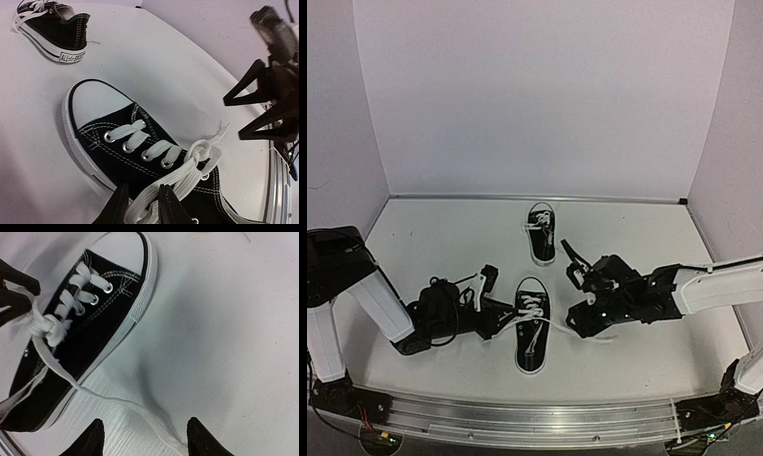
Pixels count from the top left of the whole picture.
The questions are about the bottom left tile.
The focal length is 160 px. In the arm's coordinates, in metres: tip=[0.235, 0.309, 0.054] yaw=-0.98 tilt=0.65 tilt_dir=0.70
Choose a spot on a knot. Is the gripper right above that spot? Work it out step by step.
Knot: at (46, 325)
Going straight down, the gripper lands at: (153, 407)
Offset right in the picture ≈ -0.075 m
Offset up in the picture ≈ 0.066 m
Picture right, in the arm's axes = (cos(yaw), sin(yaw)) = (cos(-0.98), sin(-0.98)) = (0.557, -0.830)
Picture up, in the arm's axes = (-sin(yaw), cos(yaw)) = (0.830, 0.557)
Move = offset right * picture right + offset up * picture up = -0.075 * (0.557, -0.830) + 0.066 * (0.830, 0.557) = (0.013, 0.099) m
New position = tip + move = (0.235, 0.309) + (0.013, 0.099) = (0.248, 0.408) m
Distance to move = sqrt(0.013^2 + 0.099^2) = 0.100 m
Lined up (within 0.02 m)? 0.100 >= 0.02, so no
